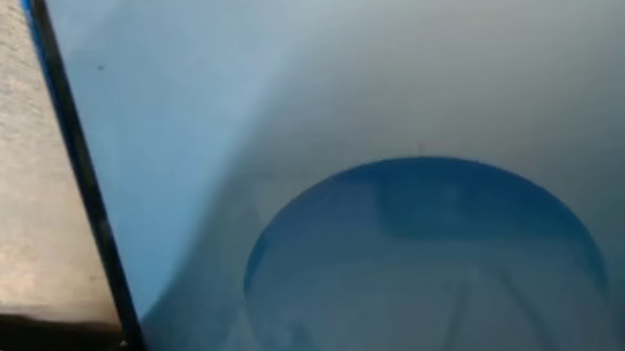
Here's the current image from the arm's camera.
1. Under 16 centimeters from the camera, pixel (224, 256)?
Yes.
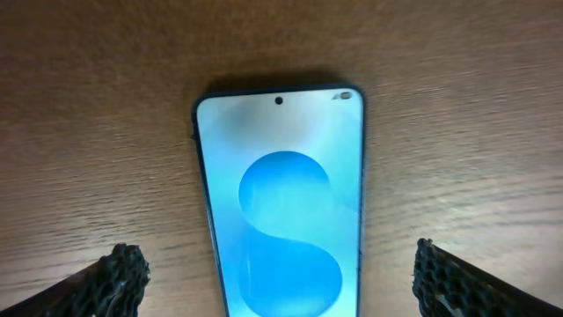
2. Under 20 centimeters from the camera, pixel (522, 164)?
Yes.
